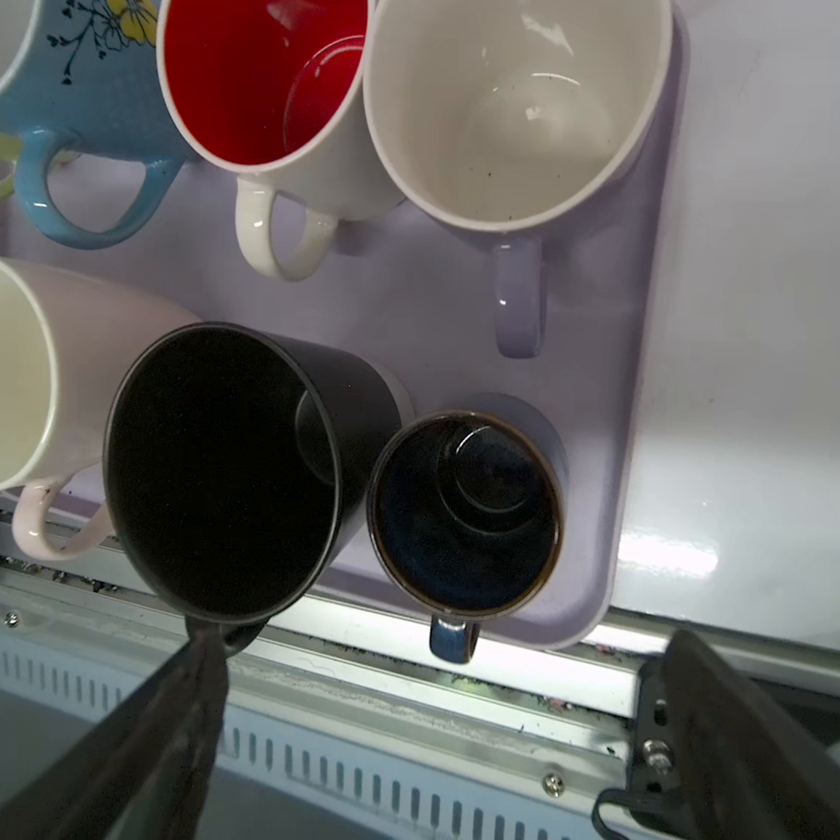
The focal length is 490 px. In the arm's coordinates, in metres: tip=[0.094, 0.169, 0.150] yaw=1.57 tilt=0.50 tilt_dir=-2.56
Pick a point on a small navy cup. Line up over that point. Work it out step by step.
Small navy cup: pixel (466, 512)
Where the gripper would land: (518, 484)
Error right in the picture ≈ -0.023 m
Error up in the picture ≈ -0.012 m
Picture right, in the arm's axes = (cos(yaw), sin(yaw)) = (cos(1.57), sin(1.57)) = (0.001, 1.000)
Picture up, in the arm's axes = (-sin(yaw), cos(yaw)) = (-1.000, 0.001)
Move = error right · picture right + error up · picture up = -0.023 · (0.001, 1.000) + (-0.012) · (-1.000, 0.001) = (0.012, -0.023) m
Goal = tip + move = (0.094, 0.169) + (0.012, -0.023) = (0.106, 0.146) m
Length of the move = √(0.012² + (-0.023)²) = 0.026 m
Lined up before the move (within 0.02 m)? 0.026 ≥ 0.02, so no
